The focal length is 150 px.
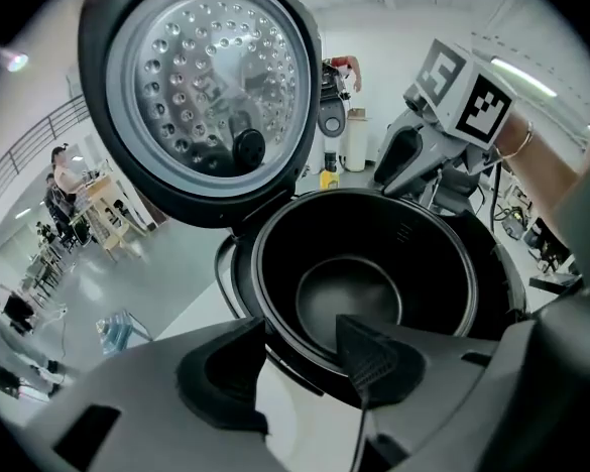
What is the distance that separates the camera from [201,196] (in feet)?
0.419

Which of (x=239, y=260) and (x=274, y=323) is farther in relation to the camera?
(x=239, y=260)

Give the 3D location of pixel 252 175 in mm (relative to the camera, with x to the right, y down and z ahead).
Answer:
(-52, -74, 179)

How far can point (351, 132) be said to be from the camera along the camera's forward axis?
1754 mm

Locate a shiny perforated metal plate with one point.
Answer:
(214,81)

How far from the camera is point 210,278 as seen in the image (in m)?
1.023

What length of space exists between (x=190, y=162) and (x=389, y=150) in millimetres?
248

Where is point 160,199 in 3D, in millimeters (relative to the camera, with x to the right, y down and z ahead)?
(-104, -30, 96)

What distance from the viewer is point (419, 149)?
5.51 inches

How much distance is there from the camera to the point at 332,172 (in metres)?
0.422

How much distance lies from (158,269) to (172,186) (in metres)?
1.528

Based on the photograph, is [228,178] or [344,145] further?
[344,145]

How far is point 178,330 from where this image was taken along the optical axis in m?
0.263

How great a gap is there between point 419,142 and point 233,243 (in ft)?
0.875

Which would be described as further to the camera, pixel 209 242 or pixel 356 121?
pixel 356 121

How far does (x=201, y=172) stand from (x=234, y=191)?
42 millimetres

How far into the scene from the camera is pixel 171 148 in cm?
9.4

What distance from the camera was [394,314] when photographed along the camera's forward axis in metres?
0.161
